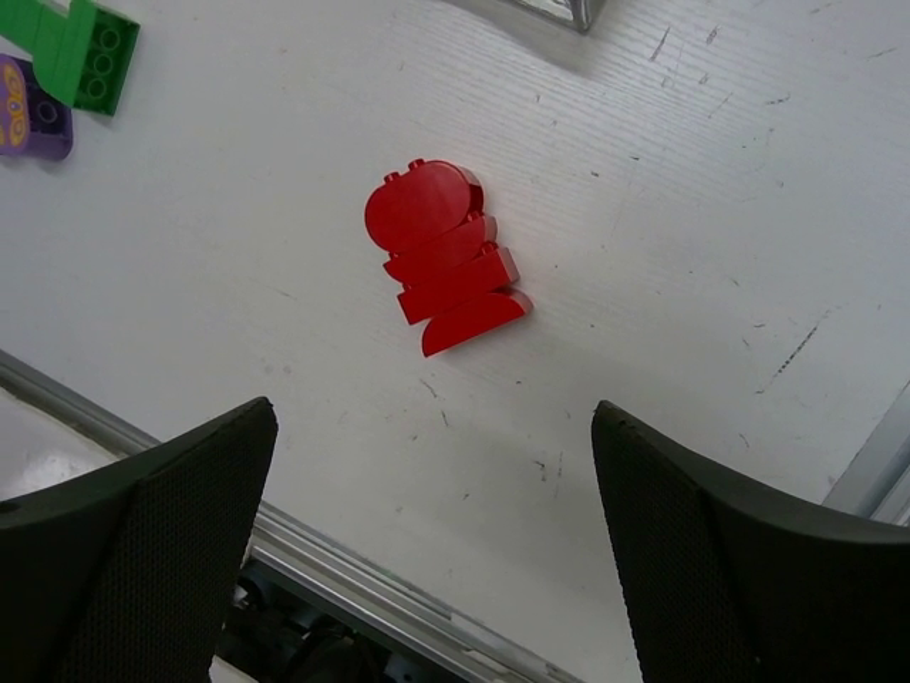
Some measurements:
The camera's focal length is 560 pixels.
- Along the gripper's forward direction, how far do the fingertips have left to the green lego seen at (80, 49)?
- Around 27.4 cm
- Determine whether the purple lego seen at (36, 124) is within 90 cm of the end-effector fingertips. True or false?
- True
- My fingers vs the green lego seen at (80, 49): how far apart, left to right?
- Left by 22.6 cm
